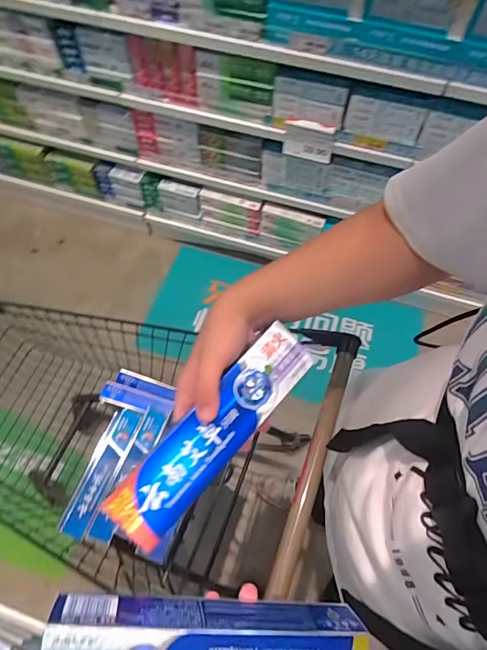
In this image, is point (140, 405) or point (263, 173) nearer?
point (140, 405)

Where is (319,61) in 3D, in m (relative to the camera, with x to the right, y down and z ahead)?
(0.185, -0.643, 1.041)

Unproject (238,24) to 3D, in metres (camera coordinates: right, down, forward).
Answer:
(-0.013, -0.727, 1.031)

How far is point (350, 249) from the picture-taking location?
0.408m

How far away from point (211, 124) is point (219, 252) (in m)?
0.546

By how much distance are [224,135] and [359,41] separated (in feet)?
1.557

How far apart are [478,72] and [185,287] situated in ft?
4.133

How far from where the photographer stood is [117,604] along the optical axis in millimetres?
299

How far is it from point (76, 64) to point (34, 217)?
0.763 metres

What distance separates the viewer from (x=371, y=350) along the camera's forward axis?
160.8cm

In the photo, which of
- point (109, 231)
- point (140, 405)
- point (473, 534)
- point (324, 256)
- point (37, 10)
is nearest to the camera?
point (473, 534)

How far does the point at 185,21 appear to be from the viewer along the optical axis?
41.57 inches

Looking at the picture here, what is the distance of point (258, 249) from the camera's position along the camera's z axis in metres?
1.682

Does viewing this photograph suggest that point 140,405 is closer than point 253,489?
Yes

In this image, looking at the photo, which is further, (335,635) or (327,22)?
(327,22)

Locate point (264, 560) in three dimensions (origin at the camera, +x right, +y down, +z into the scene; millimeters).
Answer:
(63, 704, 1272)

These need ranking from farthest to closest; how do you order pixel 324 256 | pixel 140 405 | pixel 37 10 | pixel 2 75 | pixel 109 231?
pixel 109 231, pixel 2 75, pixel 37 10, pixel 140 405, pixel 324 256

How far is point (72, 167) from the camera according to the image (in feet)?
5.366

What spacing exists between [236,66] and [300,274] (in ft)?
3.115

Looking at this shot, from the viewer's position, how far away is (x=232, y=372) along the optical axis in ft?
1.293

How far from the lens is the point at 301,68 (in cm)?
106.8

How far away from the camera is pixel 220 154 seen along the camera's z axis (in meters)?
1.397

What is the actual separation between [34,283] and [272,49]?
1.265 metres
